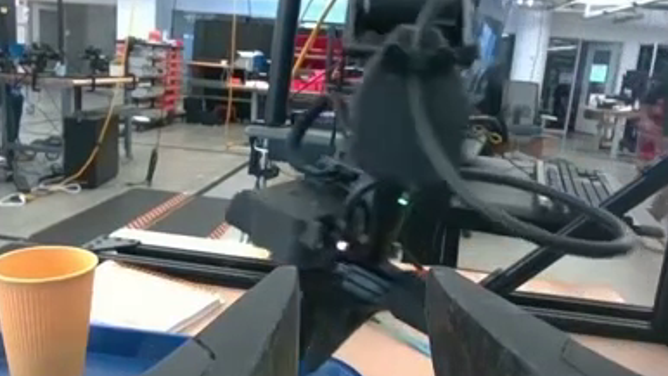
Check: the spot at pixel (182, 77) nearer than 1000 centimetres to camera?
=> yes
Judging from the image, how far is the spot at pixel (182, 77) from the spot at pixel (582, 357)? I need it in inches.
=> 213.7
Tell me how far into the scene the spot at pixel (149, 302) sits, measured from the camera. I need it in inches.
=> 25.6
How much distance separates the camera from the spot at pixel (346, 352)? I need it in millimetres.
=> 636
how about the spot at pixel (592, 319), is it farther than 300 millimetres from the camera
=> yes
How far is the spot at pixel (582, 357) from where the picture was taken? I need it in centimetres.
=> 6.9
